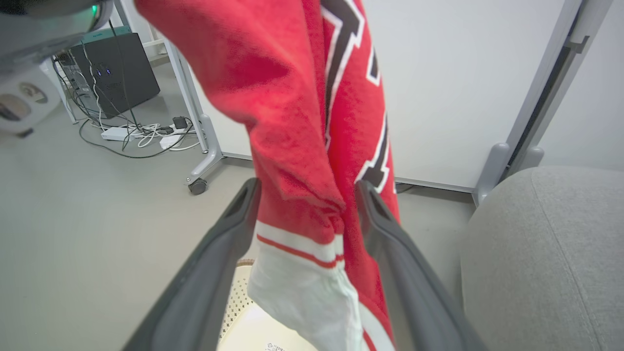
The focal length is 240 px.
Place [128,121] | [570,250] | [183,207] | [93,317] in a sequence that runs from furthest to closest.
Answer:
[128,121], [183,207], [93,317], [570,250]

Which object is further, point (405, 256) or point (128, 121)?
point (128, 121)

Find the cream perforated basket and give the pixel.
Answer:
(242,302)

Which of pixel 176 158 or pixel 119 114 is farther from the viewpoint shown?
pixel 119 114

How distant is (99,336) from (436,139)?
3.181 feet

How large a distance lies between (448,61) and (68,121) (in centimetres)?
226.6

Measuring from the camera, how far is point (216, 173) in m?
0.990

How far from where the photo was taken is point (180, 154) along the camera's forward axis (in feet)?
3.729

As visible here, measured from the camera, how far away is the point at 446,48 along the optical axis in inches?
20.82

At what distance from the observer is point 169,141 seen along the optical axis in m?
1.220

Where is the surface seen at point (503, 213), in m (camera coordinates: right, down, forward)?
(0.304, 0.063, 0.364)

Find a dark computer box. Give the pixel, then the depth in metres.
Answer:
(117, 68), 1.427 metres

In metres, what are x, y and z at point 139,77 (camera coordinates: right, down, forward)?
(-1.236, -0.689, 1.683)

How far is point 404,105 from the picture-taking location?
2.077ft

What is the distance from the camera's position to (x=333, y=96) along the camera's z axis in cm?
10.9

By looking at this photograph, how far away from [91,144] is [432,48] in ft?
5.497

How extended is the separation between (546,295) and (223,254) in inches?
13.49

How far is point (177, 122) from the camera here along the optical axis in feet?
4.261

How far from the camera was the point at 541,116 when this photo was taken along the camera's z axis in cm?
54.3
